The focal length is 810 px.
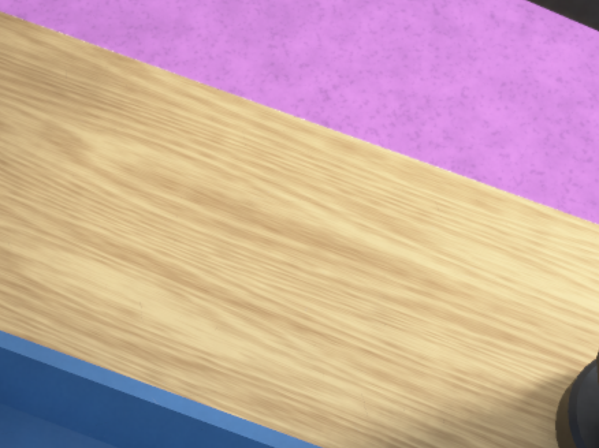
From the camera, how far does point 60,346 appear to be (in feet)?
1.80

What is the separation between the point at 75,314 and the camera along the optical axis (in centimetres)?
55.9

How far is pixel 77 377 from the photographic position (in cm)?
41.5

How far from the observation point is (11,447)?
0.51 m

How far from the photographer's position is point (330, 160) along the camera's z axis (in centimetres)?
63.2

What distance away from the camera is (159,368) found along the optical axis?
1.778ft

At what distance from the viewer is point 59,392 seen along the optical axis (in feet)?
1.48

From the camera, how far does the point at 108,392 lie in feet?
1.37
